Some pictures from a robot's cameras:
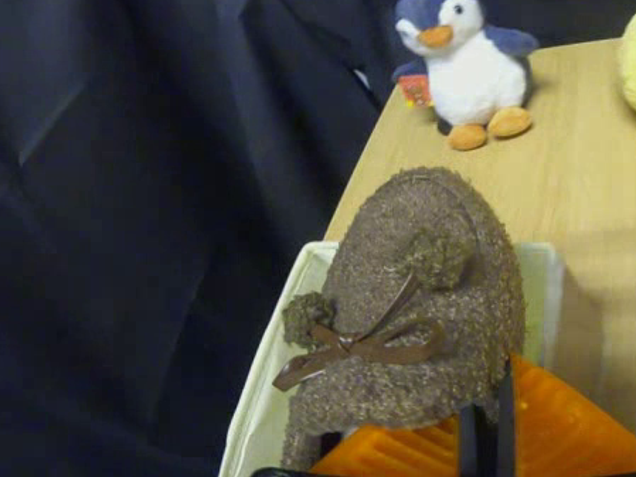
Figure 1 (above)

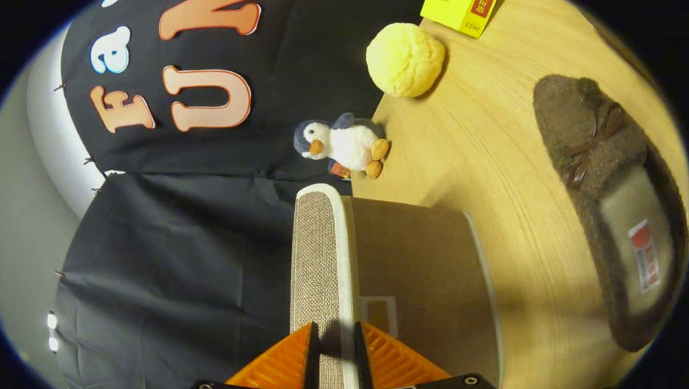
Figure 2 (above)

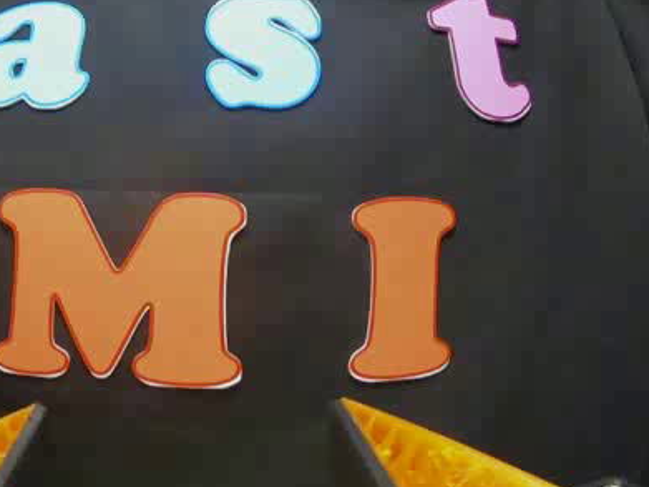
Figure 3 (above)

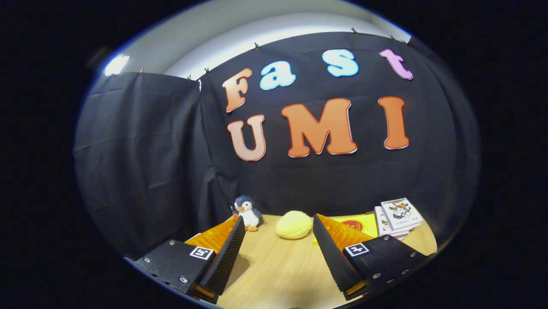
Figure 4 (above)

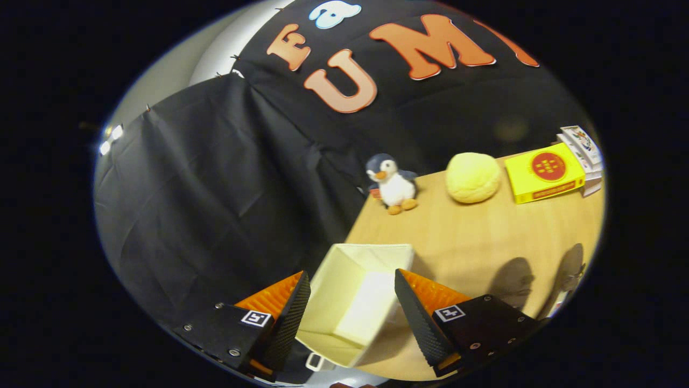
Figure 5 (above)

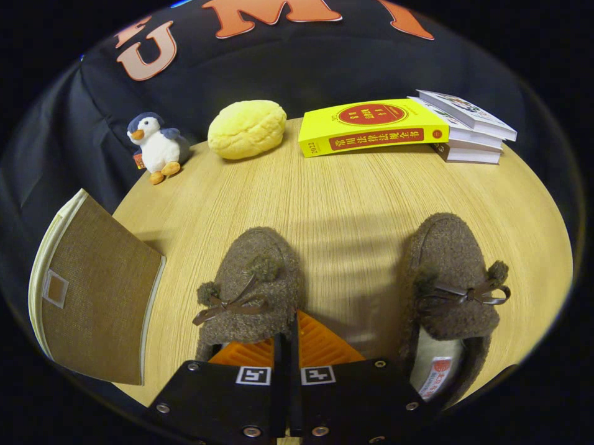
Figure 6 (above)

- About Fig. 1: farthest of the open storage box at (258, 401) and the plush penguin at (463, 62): plush penguin
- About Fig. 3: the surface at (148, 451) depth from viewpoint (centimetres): 69.6
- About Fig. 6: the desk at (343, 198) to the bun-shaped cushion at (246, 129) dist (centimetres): 22.9
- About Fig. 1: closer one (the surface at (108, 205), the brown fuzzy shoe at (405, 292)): brown fuzzy shoe at (405, 292)
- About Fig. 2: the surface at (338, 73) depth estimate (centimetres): 64.9
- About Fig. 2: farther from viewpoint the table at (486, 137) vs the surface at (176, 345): surface at (176, 345)
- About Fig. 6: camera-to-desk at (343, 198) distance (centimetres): 27.2
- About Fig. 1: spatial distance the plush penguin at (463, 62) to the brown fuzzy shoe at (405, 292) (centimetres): 44.4
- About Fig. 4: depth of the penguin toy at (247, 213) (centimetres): 68.3
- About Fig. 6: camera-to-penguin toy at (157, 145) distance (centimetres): 40.1
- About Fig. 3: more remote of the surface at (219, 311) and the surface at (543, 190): surface at (543, 190)
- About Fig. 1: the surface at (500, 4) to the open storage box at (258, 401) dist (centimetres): 73.8
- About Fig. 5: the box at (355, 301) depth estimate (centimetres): 39.4
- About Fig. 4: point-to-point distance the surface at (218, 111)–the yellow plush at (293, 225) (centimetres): 108.5
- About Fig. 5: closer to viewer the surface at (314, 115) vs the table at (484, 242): table at (484, 242)
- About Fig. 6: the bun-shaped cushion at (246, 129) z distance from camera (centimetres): 33.1
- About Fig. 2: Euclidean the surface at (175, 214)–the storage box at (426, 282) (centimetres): 115.7
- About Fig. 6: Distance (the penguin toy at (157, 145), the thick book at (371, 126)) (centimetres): 49.6
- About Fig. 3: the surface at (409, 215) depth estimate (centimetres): 82.6
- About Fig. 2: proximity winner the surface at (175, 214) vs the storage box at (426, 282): storage box at (426, 282)
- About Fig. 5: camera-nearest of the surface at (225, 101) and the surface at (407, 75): surface at (407, 75)
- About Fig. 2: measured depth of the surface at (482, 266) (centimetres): 23.5
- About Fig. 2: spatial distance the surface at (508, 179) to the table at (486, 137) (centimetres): 7.5
